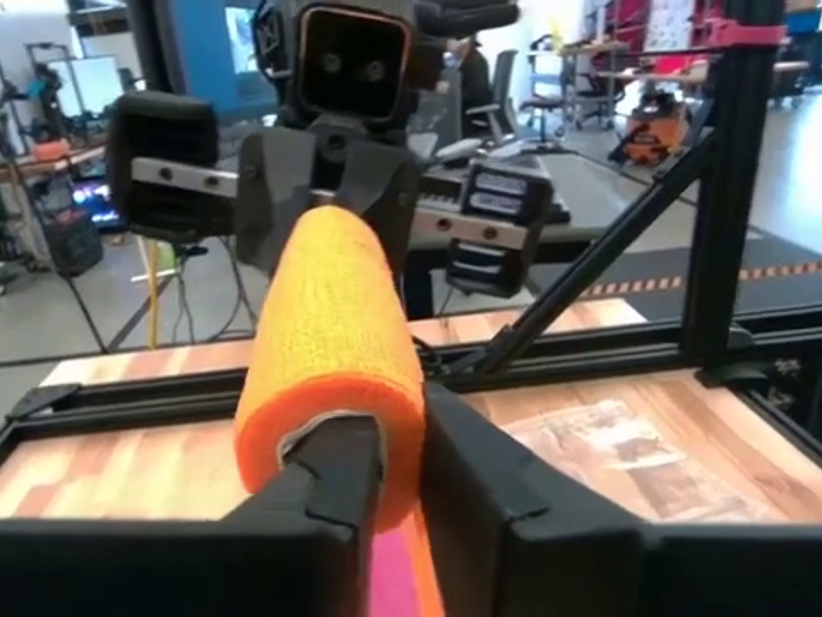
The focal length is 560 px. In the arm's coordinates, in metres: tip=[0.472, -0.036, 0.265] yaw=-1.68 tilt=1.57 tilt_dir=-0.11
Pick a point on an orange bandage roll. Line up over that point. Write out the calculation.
Orange bandage roll: pixel (333, 357)
Spot straight below the gripper: (401, 410)
Error right in the image ≈ -0.010 m
Error up in the image ≈ -0.013 m (measured in the arm's xy plane; from this camera angle, the point appears above the landing spot)
Image right, in the arm's axes = (cos(yaw), sin(yaw)) = (cos(-1.68), sin(-1.68)) = (-0.109, -0.994)
Image up, in the arm's axes = (-sin(yaw), cos(yaw)) = (0.994, -0.109)
Move = error right * image right + error up * image up = -0.010 * (-0.109, -0.994) + (-0.013) * (0.994, -0.109) = (-0.012, 0.011) m
Target = tip + move = (0.472, -0.036) + (-0.012, 0.011) = (0.460, -0.025) m
Length of the move = sqrt((-0.012)^2 + 0.011^2) = 0.016 m
Lined up before the move (within 0.02 m)? 0.016 < 0.02, so yes
